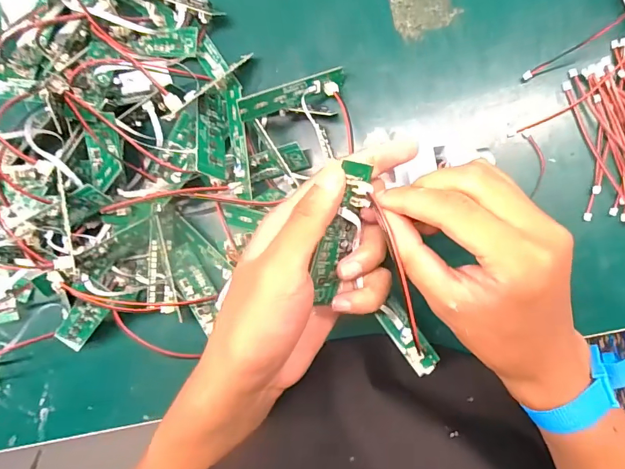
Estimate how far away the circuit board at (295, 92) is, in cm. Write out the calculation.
Edges: (239, 111), (344, 77)
Actual size ≈ 7.7 cm
Size in pixels = √((344 - 239)² + (111 - 77)²) = 110 px
Focal length ≈ 430 px
Distance = focal length × actual size / size in pixels = 430 × 7.7 / 110 = 30.1 cm
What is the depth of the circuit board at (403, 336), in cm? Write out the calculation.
Edges: (382, 304), (431, 372)
Actual size ≈ 5.3 cm
Size in pixels = √((431 - 382)² + (372 - 304)²) = 84 px
Distance = focal length × actual size / size in pixels = 430 × 5.3 / 84 = 27.1 cm
